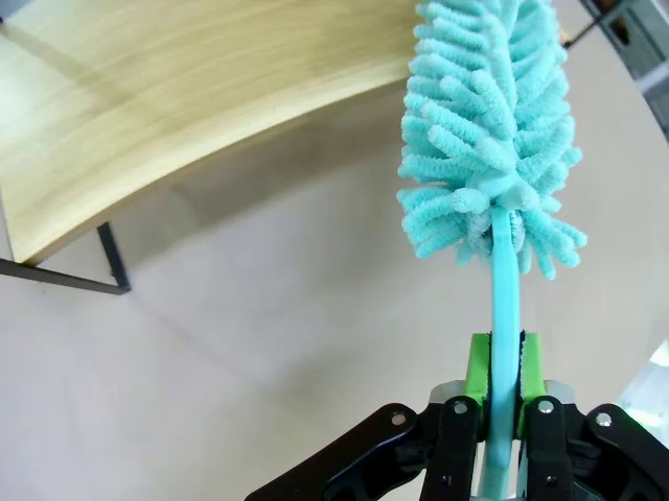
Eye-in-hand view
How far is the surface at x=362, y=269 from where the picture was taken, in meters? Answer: Roughly 0.353 m from the viewpoint.
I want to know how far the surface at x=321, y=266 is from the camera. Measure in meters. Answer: It's roughly 0.338 m from the lens.
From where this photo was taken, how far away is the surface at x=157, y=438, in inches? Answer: Roughly 10.0 in from the viewpoint.
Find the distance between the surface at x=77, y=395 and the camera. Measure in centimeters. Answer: Its depth is about 23.6 cm.
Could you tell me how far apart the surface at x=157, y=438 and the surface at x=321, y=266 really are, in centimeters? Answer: They're about 20.5 cm apart.
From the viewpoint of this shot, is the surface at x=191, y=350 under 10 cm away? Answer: no
